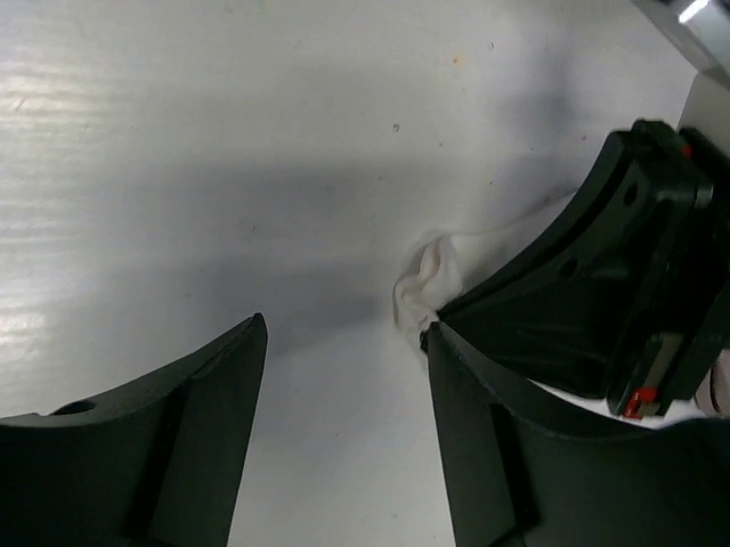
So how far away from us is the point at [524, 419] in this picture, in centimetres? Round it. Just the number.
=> 7
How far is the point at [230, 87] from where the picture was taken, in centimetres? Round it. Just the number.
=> 16
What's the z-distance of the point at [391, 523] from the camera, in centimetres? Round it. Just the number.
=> 25
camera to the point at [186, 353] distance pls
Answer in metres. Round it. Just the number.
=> 0.17
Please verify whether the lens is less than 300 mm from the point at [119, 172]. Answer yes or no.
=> yes
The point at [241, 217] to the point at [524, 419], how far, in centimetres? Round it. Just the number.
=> 13
